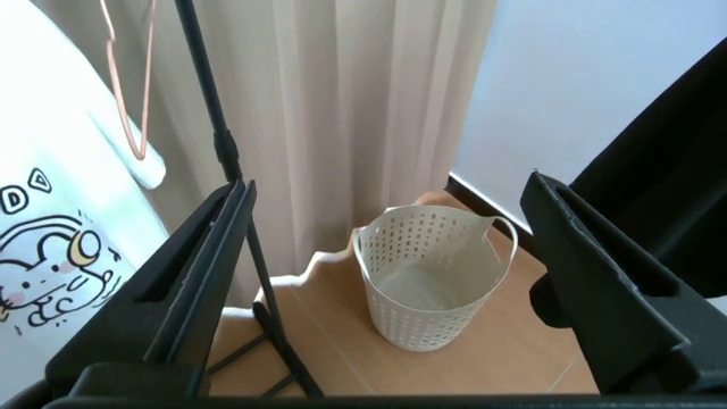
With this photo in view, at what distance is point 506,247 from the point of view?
150.2cm

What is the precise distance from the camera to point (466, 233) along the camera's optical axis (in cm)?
120.9

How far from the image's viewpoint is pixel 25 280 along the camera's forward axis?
1.703 ft

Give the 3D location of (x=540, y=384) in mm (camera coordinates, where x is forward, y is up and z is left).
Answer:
(1129, -546, -549)

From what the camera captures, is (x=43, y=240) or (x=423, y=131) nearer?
(x=43, y=240)

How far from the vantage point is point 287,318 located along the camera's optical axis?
1289 millimetres

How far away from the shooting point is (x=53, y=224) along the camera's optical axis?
1.713ft

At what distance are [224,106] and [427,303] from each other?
0.924 m

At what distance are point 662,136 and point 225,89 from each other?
761 mm

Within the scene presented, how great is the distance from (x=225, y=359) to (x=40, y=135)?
0.887m

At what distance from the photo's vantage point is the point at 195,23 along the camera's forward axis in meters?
0.457

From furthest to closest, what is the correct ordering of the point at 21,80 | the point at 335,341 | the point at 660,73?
the point at 335,341, the point at 660,73, the point at 21,80

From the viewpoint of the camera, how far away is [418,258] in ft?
4.483

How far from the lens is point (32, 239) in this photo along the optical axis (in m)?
0.505

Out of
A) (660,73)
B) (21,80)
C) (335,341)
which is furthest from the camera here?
(335,341)

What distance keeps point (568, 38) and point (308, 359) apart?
1.226 m

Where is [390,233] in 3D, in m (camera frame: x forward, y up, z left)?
(1.251, -0.094, -0.101)

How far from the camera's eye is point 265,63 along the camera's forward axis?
2.579ft

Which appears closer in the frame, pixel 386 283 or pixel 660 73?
pixel 660 73

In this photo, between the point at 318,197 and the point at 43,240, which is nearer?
the point at 43,240

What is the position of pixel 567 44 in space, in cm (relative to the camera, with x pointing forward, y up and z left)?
(104.6, 45.4, -58.6)

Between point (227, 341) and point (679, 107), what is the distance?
1.270 meters

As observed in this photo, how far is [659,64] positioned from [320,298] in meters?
1.191
